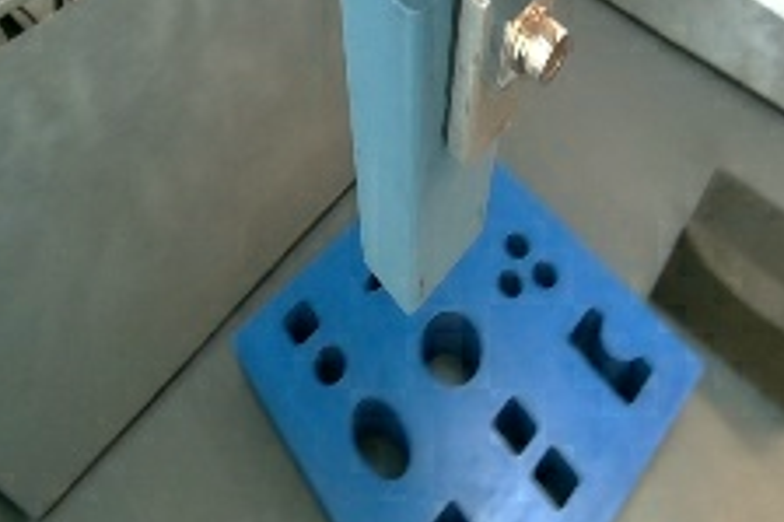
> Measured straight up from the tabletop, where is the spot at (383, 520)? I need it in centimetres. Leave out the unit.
5
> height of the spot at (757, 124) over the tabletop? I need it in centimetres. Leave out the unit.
0
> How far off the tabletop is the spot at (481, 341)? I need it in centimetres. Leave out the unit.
5
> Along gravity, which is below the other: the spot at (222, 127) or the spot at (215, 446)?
spot at (215, 446)
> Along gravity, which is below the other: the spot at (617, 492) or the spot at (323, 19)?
spot at (617, 492)
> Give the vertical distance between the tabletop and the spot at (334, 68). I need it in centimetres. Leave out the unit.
7
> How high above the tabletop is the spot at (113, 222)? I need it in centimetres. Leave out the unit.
8
